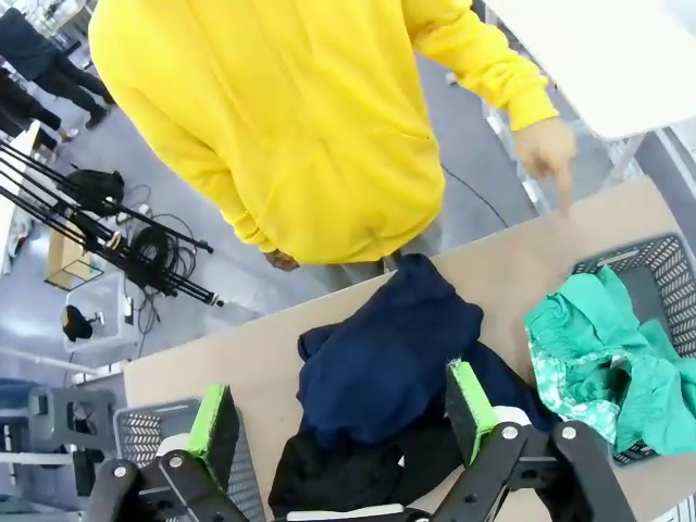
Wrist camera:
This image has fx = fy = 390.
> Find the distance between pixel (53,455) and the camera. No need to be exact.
1.57 m.
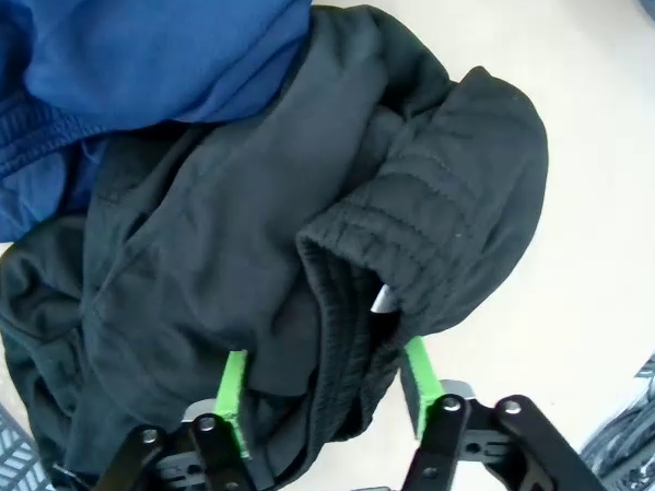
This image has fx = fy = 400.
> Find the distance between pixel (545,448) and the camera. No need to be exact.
0.08 m.
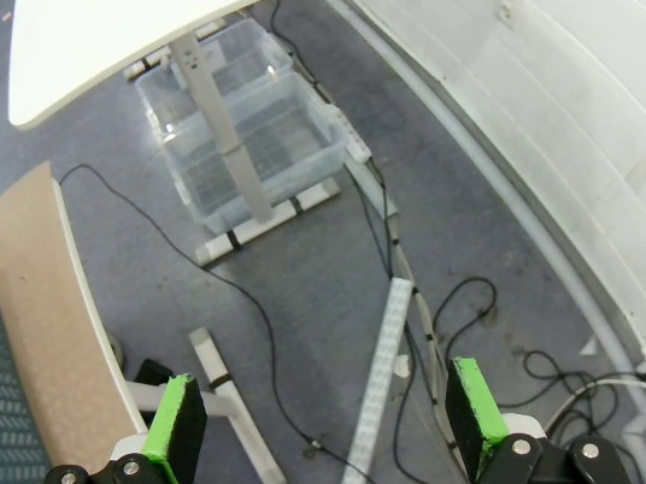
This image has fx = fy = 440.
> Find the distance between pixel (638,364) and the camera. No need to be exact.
1.03 m.
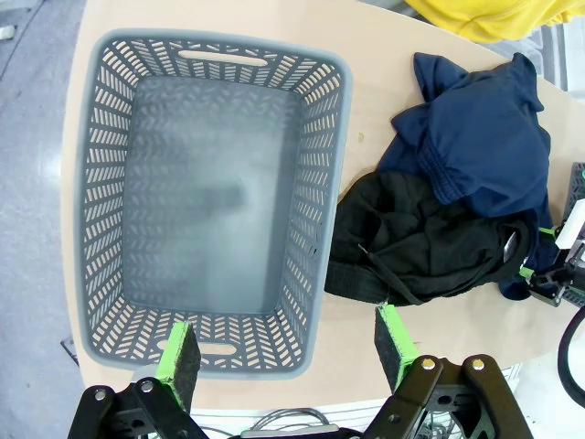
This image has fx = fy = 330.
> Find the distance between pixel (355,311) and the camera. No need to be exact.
0.45 m.
